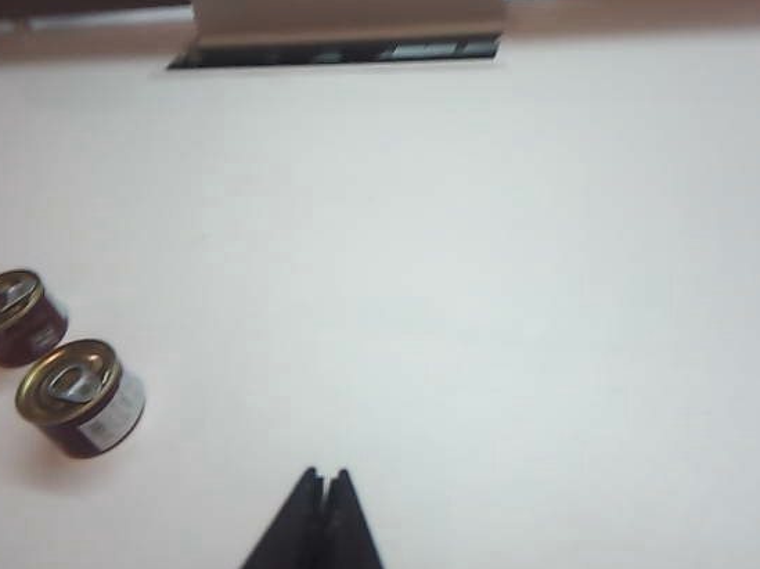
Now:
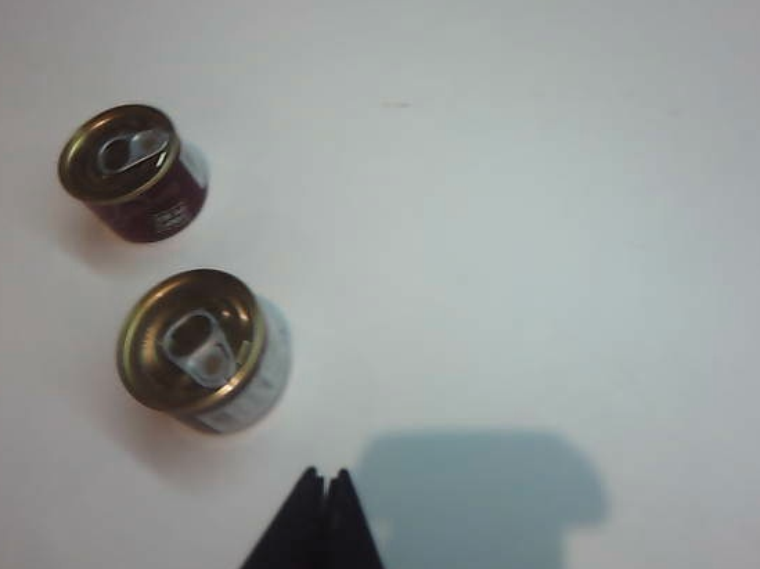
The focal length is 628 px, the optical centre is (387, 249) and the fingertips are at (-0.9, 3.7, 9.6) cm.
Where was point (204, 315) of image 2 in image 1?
[77, 366]
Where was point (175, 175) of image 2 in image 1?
[42, 305]
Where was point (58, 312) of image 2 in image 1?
out of view
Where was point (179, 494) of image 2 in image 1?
[68, 502]
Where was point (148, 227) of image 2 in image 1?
[26, 348]
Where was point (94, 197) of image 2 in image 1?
out of view
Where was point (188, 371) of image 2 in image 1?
[68, 398]
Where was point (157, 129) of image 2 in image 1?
[26, 280]
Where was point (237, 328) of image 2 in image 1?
[100, 368]
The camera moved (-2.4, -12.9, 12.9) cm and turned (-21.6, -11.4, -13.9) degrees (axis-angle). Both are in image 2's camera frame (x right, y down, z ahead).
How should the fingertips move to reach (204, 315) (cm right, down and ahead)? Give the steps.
Same point in image 1: (77, 366)
Lens distortion: small
With the camera's turn undone = (77, 366) rotated by (21.6, 11.4, 13.9) degrees = (226, 68)
Disparity in y = 68 - 315 = -247 px
Pixels from centre = 68 - 249 = -181 px
Depth = (focal length * move down - pixels from centre * move ahead) / disparity = (628 * (-12.9) - (-181) * 12.9) / (-247) = (-8101.2 - (-2334.9)) / (-247) = -5766.3 / (-247) = 23.3 cm
Right of the camera = (x - centre x) * depth / focal length = (204 - 387) * 23.3 / 628 = -6.8 cm
Down from the camera = (y - centre y) * depth / focal length = (315 - 249) * 23.3 / 628 = 2.4 cm
From the fingertips = (right, down, depth) - fingertips = (-6.8, 2.4, 23.3) - (-0.9, 3.7, 9.6) = (-5.9, -1.3, 13.7) cm
Would closing now pinch that exact spot? no
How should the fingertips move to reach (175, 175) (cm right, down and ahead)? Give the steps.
Same point in image 1: (42, 305)
Lens distortion: small
With the camera's turn undone = (42, 305) rotated by (21.6, 11.4, 13.9) degrees = (201, 0)
Disparity in y = 0 - 175 = -175 px
Pixels from centre = 0 - 249 = -249 px
Depth = (focal length * move down - pixels from centre * move ahead) / disparity = (628 * (-12.9) - (-249) * 12.9) / (-175) = (-8101.2 - (-3212.1)) / (-175) = -4889.1 / (-175) = 27.9 cm
Right of the camera = (x - centre x) * depth / focal length = (175 - 387) * 27.9 / 628 = -9.4 cm
Down from the camera = (y - centre y) * depth / focal length = (175 - 249) * 27.9 / 628 = -3.3 cm
From the fingertips = (right, down, depth) - fingertips = (-9.4, -3.3, 27.9) - (-0.9, 3.7, 9.6) = (-8.5, -7.0, 18.3) cm
Would closing now pinch that exact spot? no
